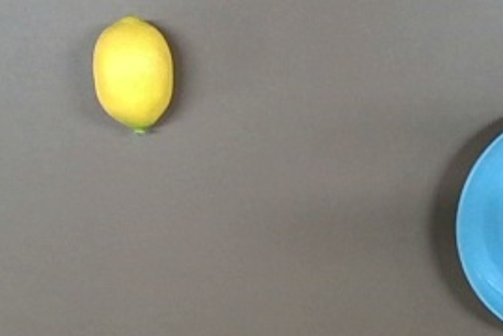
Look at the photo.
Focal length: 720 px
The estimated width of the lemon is 2.4 inches.
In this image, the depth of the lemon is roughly 21.8 inches.
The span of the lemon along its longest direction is 3.5 inches.
